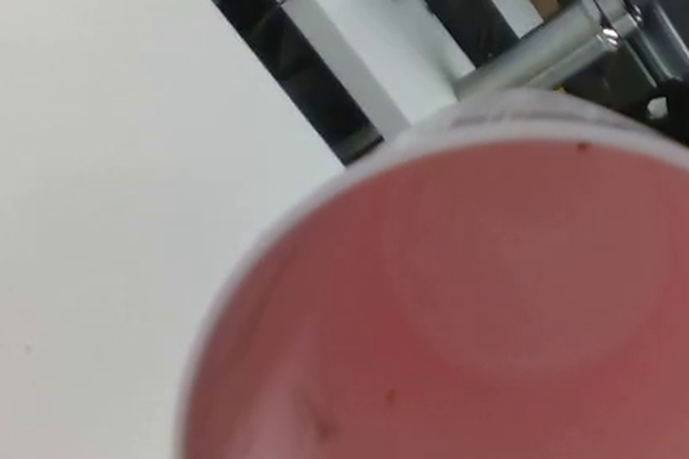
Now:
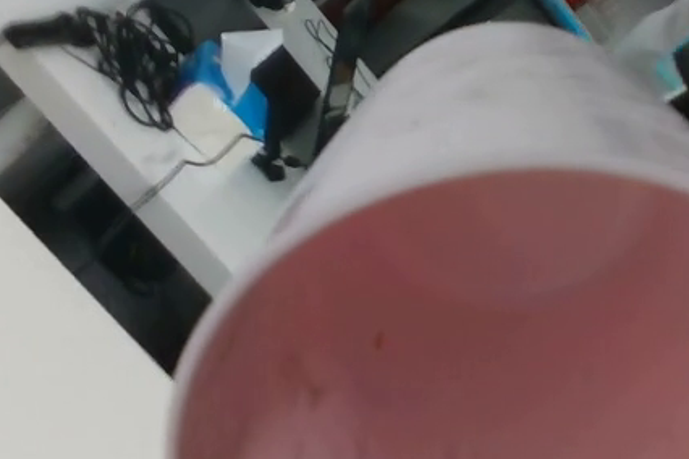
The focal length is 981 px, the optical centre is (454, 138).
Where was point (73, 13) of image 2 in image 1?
out of view
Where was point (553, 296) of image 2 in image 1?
out of view
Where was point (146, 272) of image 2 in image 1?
[290, 66]
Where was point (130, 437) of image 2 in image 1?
[311, 190]
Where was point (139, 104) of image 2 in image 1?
out of view
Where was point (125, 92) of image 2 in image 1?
out of view
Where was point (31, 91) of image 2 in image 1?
out of view
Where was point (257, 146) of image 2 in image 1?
out of view
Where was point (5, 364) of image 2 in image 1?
[208, 109]
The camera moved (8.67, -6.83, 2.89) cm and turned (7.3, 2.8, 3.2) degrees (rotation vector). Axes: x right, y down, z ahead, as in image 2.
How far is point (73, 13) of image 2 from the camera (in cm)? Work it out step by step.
Match in image 1: out of view, so can't triangulate
Depth ≈ 103.9 cm
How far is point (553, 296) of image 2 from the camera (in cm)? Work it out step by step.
Match in image 1: out of view, so can't triangulate
Depth ≈ 16.5 cm
